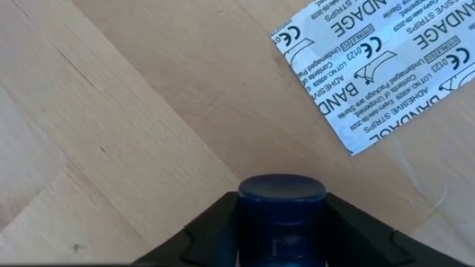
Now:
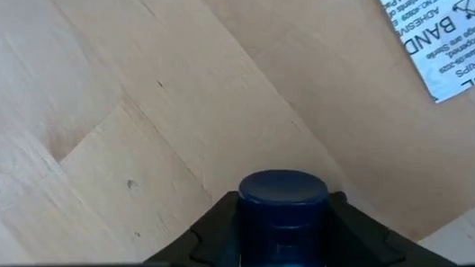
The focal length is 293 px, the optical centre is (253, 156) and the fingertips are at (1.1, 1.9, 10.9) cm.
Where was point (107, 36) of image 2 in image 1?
[50, 108]
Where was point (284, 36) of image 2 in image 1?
[215, 102]
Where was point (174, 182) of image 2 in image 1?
[120, 241]
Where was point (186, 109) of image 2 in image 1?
[128, 171]
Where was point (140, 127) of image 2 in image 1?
[84, 190]
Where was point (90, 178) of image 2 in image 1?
[34, 244]
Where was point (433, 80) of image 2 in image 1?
[346, 136]
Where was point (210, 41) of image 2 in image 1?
[148, 109]
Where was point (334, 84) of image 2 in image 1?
[262, 143]
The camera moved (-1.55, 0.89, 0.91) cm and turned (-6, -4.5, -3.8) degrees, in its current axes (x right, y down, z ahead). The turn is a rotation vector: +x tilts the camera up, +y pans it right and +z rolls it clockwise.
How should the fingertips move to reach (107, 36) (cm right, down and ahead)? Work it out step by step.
Same point in image 1: (50, 108)
Lens distortion: small
Corrected for the turn = (50, 108) rotated by (6, 4.5, 3.8) degrees = (82, 67)
Shift in y = 67 - 36 = 31 px
Pixels from centre = 67 - 156 = -89 px
Depth = (focal length · move down - pixels from centre · move ahead) / shift = (293 · 0.89 - (-89) · 0.91) / 31 = (260.77 - (-80.99)) / 31 = 341.76 / 31 = 11.0 cm
Right of the camera = (x - centre x) · depth / focal length = (107 - 253) · 11.0 / 293 = -5.5 cm
Down from the camera = (y - centre y) · depth / focal length = (36 - 156) · 11.0 / 293 = -4.5 cm
Offset = (right, down, depth) - fingertips = (-5.5, -4.5, 11.0) - (1.1, 1.9, 10.9) = (-6.6, -6.4, 0.1) cm
Between the fingers? no
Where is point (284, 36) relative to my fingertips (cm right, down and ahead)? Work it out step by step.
Same point in image 1: (215, 102)
Lens distortion: small
Corrected for the turn = (215, 102) rotated by (6, 4.5, 3.8) degrees = (242, 68)
Shift in x = 242 - 284 = -42 px
Pixels from centre = 242 - 253 = -11 px
Depth = (focal length · move right - pixels from centre · move ahead) / shift = (293 · (-1.55) - (-11) · 0.91) / (-42) = (-454.15 - (-10.01)) / (-42) = -444.14 / (-42) = 10.6 cm
Right of the camera = (x - centre x) · depth / focal length = (284 - 253) · 10.6 / 293 = 1.1 cm
Down from the camera = (y - centre y) · depth / focal length = (36 - 156) · 10.6 / 293 = -4.3 cm
Offset = (right, down, depth) - fingertips = (1.1, -4.3, 10.6) - (1.1, 1.9, 10.9) = (0.0, -6.2, -0.3) cm
Between the fingers? no
